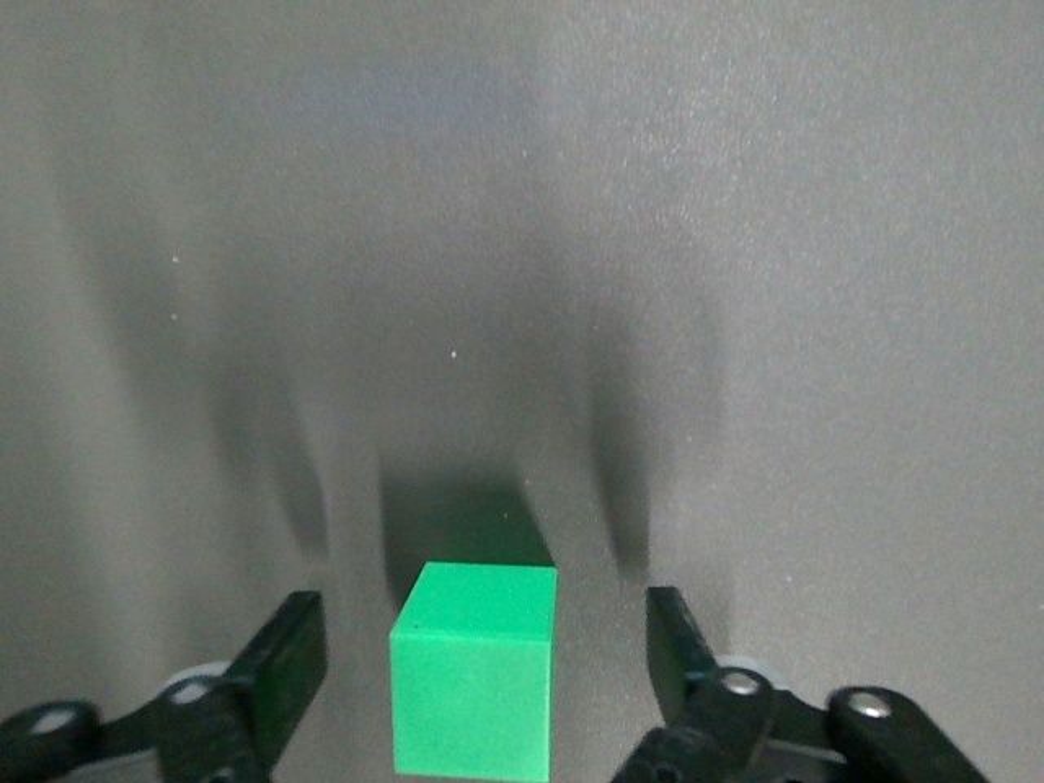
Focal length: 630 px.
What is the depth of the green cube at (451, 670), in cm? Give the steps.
True size ≈ 3.4 cm
Edge pixels: (392, 669), (552, 674)
Apparent size = sqrt((552 - 392)^2 + (674 - 669)^2) = 160 px
Distance from the camera = focal length * true size / apparent size = 630 * 3.4 / 160 = 13.4 cm
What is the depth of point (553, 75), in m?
0.138
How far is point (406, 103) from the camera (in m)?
0.141
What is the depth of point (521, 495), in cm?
15.9
